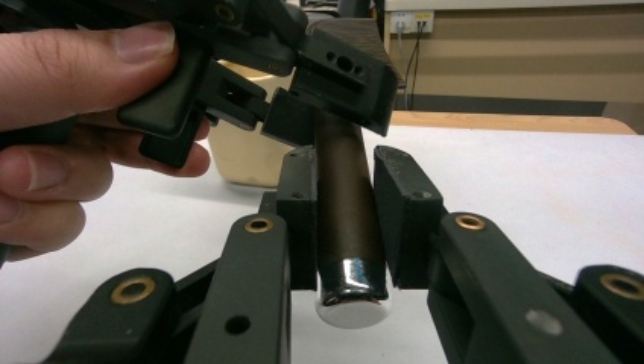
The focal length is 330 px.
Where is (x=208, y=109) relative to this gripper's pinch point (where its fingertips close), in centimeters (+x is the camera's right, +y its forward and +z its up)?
(-6.0, 3.9, 4.0)

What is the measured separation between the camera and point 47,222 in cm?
11.7

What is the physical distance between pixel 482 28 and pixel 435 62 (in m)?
0.24

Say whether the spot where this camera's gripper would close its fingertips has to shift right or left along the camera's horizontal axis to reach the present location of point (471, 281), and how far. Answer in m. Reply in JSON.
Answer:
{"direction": "right", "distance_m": 0.018}

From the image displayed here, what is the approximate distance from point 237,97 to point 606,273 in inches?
5.67

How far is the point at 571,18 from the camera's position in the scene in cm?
139.0

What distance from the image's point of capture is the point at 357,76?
0.319 ft

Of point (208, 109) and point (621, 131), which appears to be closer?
point (208, 109)

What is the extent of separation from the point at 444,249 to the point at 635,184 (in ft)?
1.09

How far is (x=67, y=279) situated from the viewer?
24.3cm

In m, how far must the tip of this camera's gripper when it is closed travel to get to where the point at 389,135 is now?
0.31

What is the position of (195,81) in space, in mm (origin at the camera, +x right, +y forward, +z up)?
(-42, 110, 34)

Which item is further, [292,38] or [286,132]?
[286,132]

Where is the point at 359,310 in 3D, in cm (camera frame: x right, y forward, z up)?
(0.9, 8.1, -3.2)

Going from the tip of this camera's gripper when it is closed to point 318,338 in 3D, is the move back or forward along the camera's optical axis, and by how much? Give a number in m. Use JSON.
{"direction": "forward", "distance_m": 0.078}

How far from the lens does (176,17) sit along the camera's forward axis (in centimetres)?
9.4

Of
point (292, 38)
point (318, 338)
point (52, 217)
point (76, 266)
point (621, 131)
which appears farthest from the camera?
point (621, 131)

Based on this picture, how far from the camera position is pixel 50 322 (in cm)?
21.3

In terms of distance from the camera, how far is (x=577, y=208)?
270mm

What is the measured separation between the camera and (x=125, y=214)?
307mm

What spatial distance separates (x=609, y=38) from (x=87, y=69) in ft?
6.34

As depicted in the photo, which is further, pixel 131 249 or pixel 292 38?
pixel 131 249

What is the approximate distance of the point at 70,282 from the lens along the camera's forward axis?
0.786ft

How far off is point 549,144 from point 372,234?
36.5 cm

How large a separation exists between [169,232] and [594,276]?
0.28 metres

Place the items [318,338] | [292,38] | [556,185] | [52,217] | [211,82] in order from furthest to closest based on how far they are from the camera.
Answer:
1. [556,185]
2. [318,338]
3. [211,82]
4. [52,217]
5. [292,38]

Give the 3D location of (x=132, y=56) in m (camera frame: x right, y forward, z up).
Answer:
(-0.055, 0.095, 0.036)
